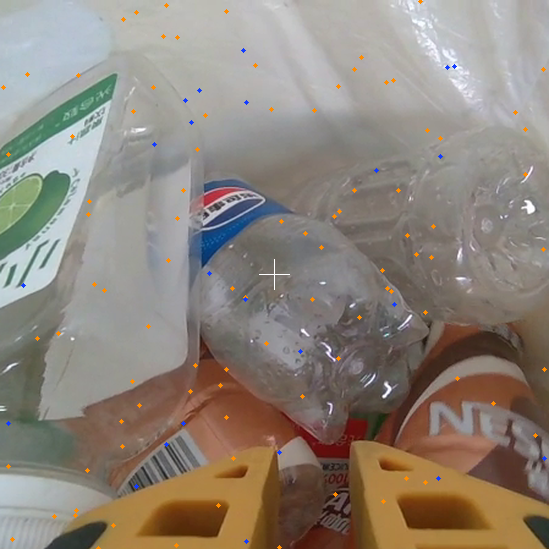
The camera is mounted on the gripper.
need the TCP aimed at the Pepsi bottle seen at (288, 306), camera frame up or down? The gripper, to aim squarely at the Pepsi bottle seen at (288, 306), must move in the image up.
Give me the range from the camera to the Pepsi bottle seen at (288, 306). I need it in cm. Along the camera's viewing axis, the Pepsi bottle seen at (288, 306) is 11.6 cm out.
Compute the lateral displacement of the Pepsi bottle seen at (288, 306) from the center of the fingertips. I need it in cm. The left/right gap between the gripper fingers and the Pepsi bottle seen at (288, 306) measures 0.6 cm to the left.
